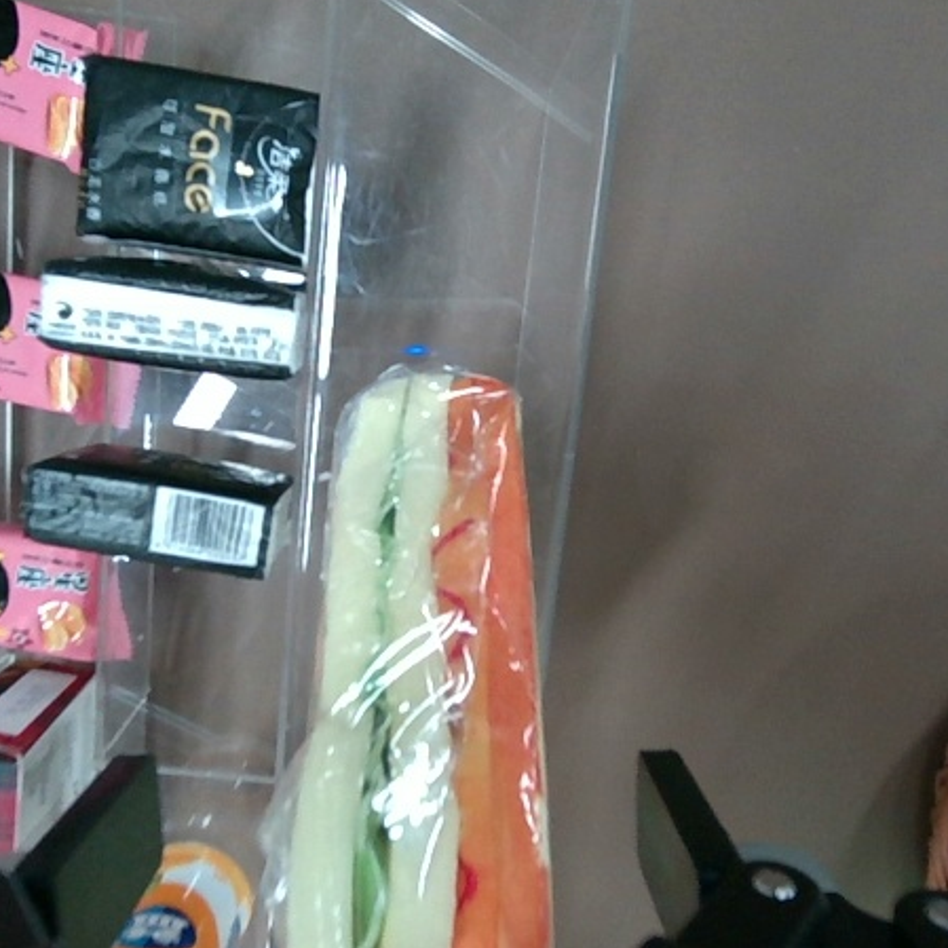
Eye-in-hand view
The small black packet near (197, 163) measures 0.068 m across.
